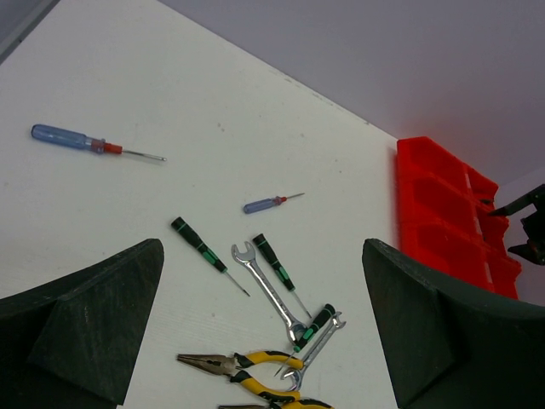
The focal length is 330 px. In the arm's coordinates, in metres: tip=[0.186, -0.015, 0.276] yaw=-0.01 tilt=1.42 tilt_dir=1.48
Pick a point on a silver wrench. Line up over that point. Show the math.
Silver wrench: pixel (268, 290)
Where the gripper would land: (145, 337)
Error right in the picture ≈ 0.158 m
Error up in the picture ≈ 0.076 m
Picture right, in the arm's axes = (cos(yaw), sin(yaw)) = (cos(-0.01), sin(-0.01)) = (1.000, -0.010)
Picture up, in the arm's axes = (-sin(yaw), cos(yaw)) = (0.010, 1.000)
Move = error right × picture right + error up × picture up = 0.158 × (1.000, -0.010) + 0.076 × (0.010, 1.000) = (0.159, 0.074) m
Target = tip + move = (0.186, -0.015) + (0.159, 0.074) = (0.345, 0.059) m
Length of the move = √(0.159² + 0.074²) = 0.175 m
Lined up to begin with (within 0.02 m)? 0.175 ≥ 0.02, so no
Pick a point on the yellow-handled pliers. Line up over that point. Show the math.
Yellow-handled pliers: pixel (256, 387)
Where the gripper would land: (145, 337)
Error right in the picture ≈ 0.139 m
Error up in the picture ≈ -0.050 m
Picture right, in the arm's axes = (cos(yaw), sin(yaw)) = (cos(-0.01), sin(-0.01)) = (1.000, -0.010)
Picture up, in the arm's axes = (-sin(yaw), cos(yaw)) = (0.010, 1.000)
Move = error right × picture right + error up × picture up = 0.139 × (1.000, -0.010) + (-0.050) × (0.010, 1.000) = (0.139, -0.051) m
Target = tip + move = (0.186, -0.015) + (0.139, -0.051) = (0.325, -0.066) m
Length of the move = √(0.139² + (-0.051)²) = 0.148 m
Lined up to begin with (within 0.02 m)? 0.148 ≥ 0.02, so no
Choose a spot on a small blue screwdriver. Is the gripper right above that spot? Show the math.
Small blue screwdriver: pixel (266, 204)
Where the gripper would land: (145, 337)
Error right in the picture ≈ 0.149 m
Error up in the picture ≈ 0.212 m
Picture right, in the arm's axes = (cos(yaw), sin(yaw)) = (cos(-0.01), sin(-0.01)) = (1.000, -0.010)
Picture up, in the arm's axes = (-sin(yaw), cos(yaw)) = (0.010, 1.000)
Move = error right × picture right + error up × picture up = 0.149 × (1.000, -0.010) + 0.212 × (0.010, 1.000) = (0.151, 0.211) m
Target = tip + move = (0.186, -0.015) + (0.151, 0.211) = (0.337, 0.196) m
Length of the move = √(0.151² + 0.211²) = 0.259 m
Lined up (within 0.02 m)? 0.259 ≥ 0.02, so no
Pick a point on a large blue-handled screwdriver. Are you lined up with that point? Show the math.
Large blue-handled screwdriver: pixel (72, 139)
Where the gripper would land: (145, 337)
Error right in the picture ≈ -0.134 m
Error up in the picture ≈ 0.226 m
Picture right, in the arm's axes = (cos(yaw), sin(yaw)) = (cos(-0.01), sin(-0.01)) = (1.000, -0.010)
Picture up, in the arm's axes = (-sin(yaw), cos(yaw)) = (0.010, 1.000)
Move = error right × picture right + error up × picture up = -0.134 × (1.000, -0.010) + 0.226 × (0.010, 1.000) = (-0.132, 0.227) m
Target = tip + move = (0.186, -0.015) + (-0.132, 0.227) = (0.054, 0.212) m
Length of the move = √((-0.132)² + 0.227²) = 0.263 m
Lined up (within 0.02 m)? 0.263 ≥ 0.02, so no
